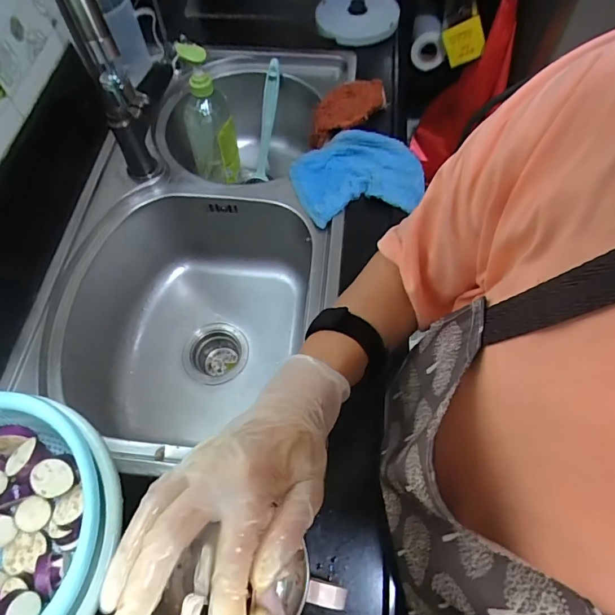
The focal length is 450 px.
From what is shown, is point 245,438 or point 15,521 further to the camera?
point 15,521

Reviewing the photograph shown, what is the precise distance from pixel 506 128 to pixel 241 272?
60.2 centimetres

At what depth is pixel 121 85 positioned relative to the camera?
40.6 cm

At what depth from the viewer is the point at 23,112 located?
0.670 meters

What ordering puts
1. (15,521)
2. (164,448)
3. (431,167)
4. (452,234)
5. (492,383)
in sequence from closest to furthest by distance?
(492,383) → (452,234) → (15,521) → (164,448) → (431,167)

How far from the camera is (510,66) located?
1.109 meters

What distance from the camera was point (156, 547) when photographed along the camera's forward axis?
21.0 centimetres

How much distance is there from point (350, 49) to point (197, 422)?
2.348ft

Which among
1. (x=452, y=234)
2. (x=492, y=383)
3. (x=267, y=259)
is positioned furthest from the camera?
(x=267, y=259)

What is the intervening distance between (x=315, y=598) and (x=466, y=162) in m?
0.354

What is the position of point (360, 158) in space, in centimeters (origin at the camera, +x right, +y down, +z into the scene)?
(8.0, -22.4, 68.3)

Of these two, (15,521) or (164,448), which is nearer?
(15,521)

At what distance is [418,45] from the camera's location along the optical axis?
105.3 centimetres

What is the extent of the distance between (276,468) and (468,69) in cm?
112.3

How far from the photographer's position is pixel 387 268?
0.380 meters

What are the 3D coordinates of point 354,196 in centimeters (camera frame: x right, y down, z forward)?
(6.7, -16.0, 65.4)

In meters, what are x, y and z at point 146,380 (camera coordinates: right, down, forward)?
(-0.262, 0.119, 0.740)

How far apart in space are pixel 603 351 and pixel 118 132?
2.104ft

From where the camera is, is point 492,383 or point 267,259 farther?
point 267,259

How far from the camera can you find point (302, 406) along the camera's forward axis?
0.299 m

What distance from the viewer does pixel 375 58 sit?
3.017 ft

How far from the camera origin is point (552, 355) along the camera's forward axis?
0.223 m

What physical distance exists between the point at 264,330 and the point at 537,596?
0.604 m
